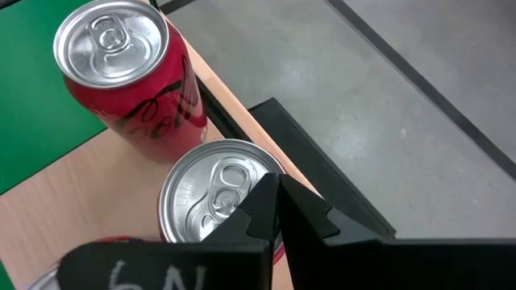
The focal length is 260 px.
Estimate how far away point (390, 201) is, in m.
1.105
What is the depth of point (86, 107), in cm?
13.0
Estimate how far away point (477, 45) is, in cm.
139.6
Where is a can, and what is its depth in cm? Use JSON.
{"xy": [121, 53], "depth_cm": 12.1}
